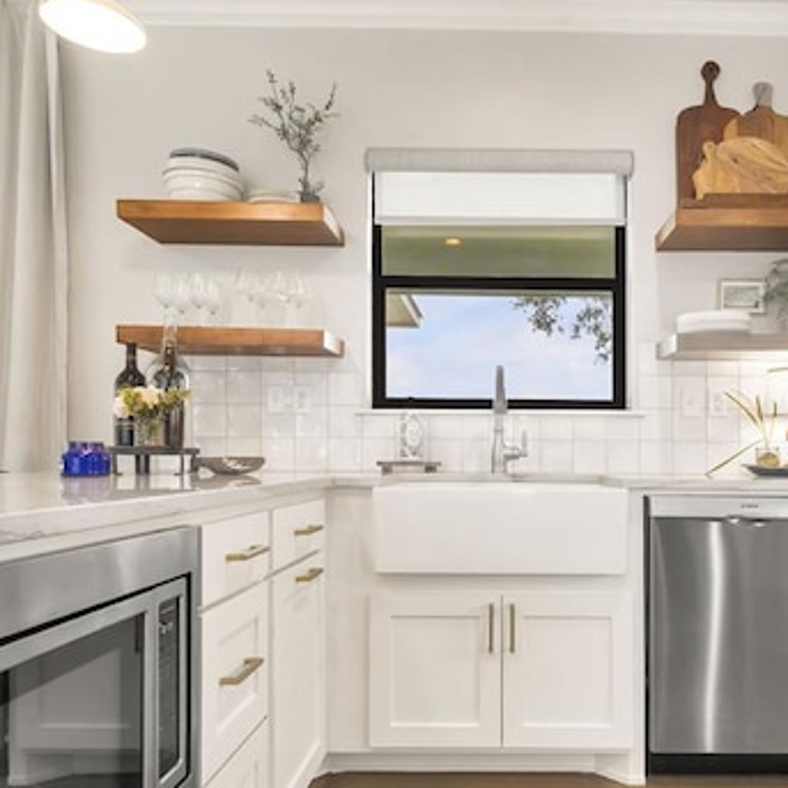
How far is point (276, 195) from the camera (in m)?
2.701
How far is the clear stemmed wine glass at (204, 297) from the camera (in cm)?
262.7
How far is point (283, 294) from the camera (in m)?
2.728
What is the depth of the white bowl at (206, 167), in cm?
262.9
